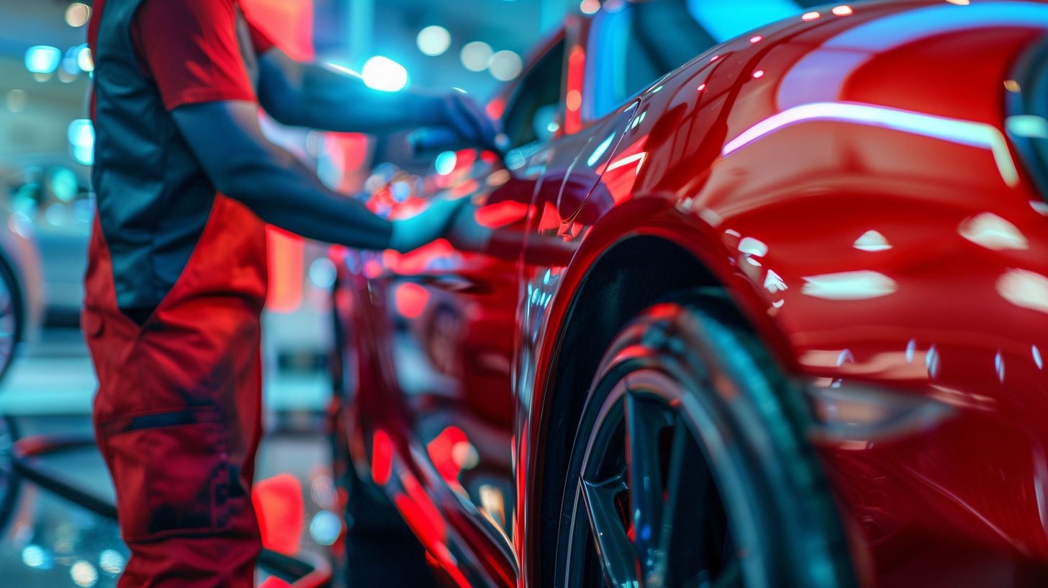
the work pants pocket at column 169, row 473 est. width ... 0.2 metres
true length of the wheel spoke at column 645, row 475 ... 0.2 metres
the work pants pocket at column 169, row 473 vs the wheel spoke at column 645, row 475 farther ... the work pants pocket
